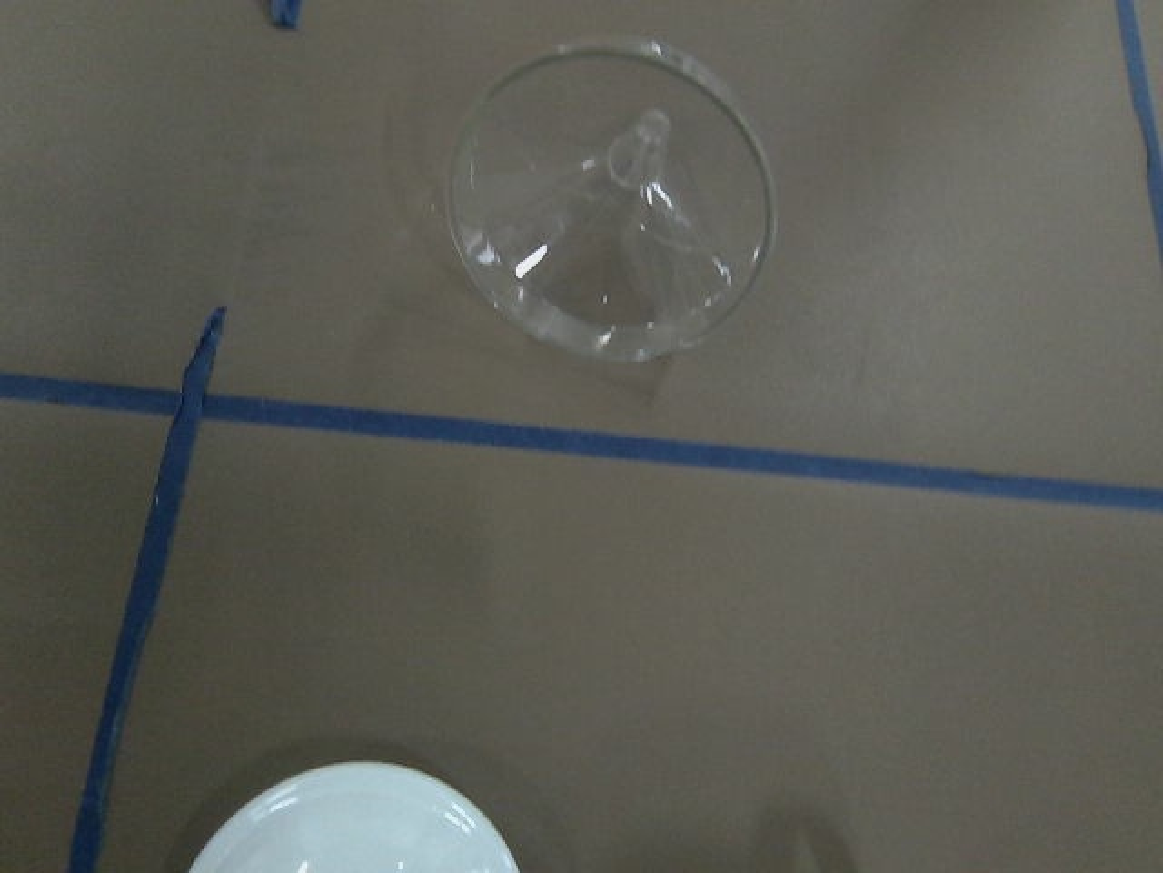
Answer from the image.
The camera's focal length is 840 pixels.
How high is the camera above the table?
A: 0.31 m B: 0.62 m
A
